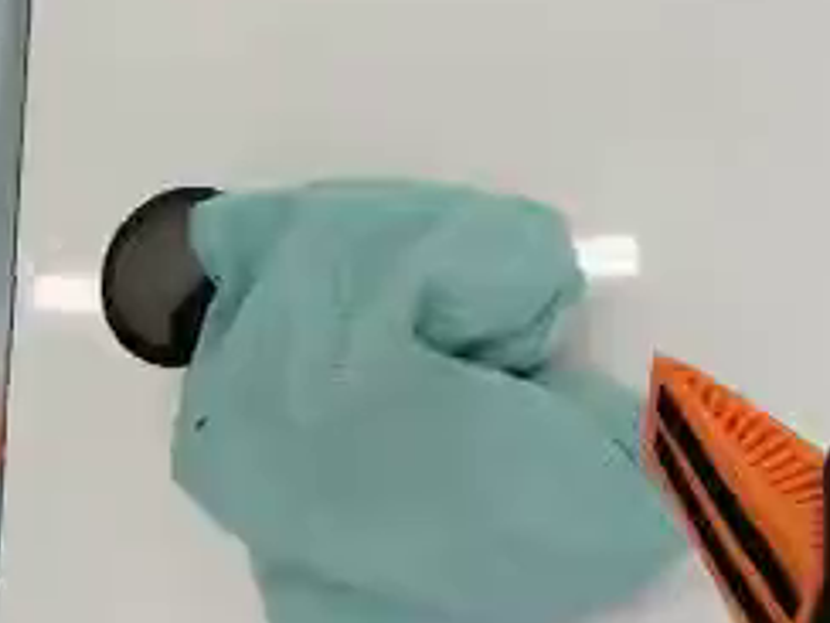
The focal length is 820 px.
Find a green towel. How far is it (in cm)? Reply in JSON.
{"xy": [420, 481], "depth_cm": 27.8}
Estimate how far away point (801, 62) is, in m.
0.350
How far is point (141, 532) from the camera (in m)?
0.347
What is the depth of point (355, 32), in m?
0.404
